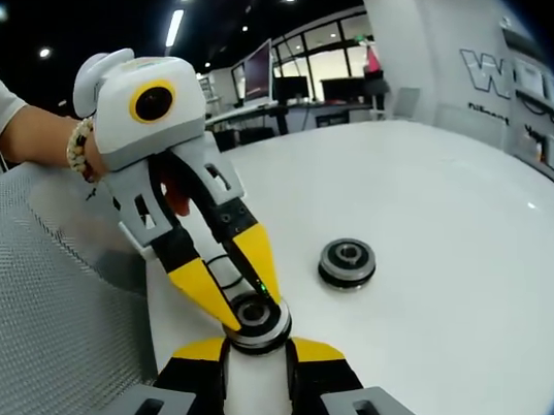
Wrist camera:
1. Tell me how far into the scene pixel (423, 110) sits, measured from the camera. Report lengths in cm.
159.2 cm.
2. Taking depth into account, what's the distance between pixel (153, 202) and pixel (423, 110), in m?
Around 2.294 m, point to point.
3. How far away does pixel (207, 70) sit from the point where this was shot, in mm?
4159 mm.
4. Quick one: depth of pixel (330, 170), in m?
About 0.361 m from the camera.
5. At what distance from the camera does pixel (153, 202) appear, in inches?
It's 4.6 in away.
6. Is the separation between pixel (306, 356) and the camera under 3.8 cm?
no
